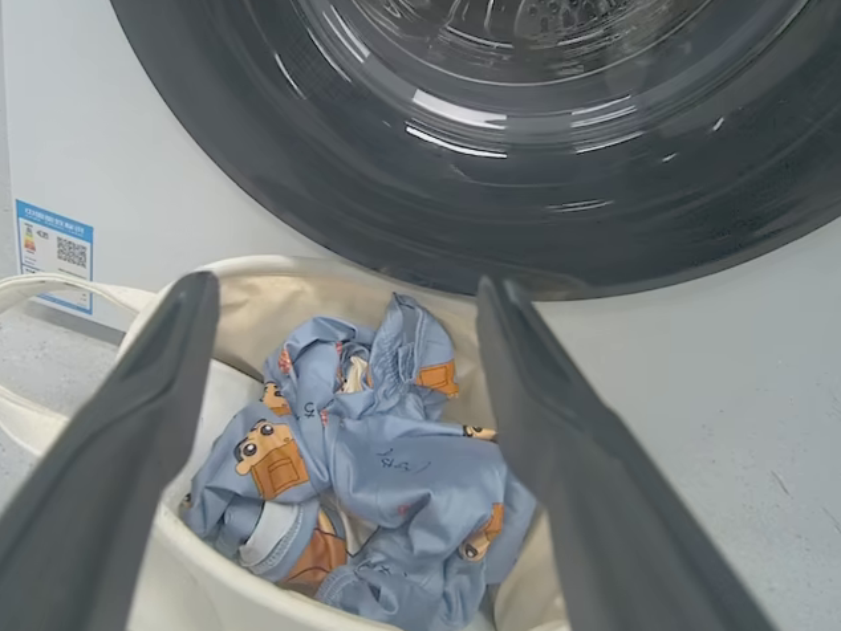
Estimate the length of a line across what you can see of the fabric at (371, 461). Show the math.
Real span ≈ 18.9 cm
Edges: (264, 392), (517, 555)
Span in pixels = √((517 − 264)² + (555 − 392)²) = 301 px
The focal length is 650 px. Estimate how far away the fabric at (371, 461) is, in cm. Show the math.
Distance from the camera = focal length × real span ÷ span in pixels = 650 × 18.9 ÷ 301 = 40.8 cm
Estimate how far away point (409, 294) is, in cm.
48.8
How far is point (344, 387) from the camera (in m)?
0.462
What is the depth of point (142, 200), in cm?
50.0
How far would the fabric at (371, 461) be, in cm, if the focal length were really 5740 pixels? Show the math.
Distance from the camera = focal length × real span ÷ span in pixels = 5740 × 18.9 ÷ 301 = 360.4 cm
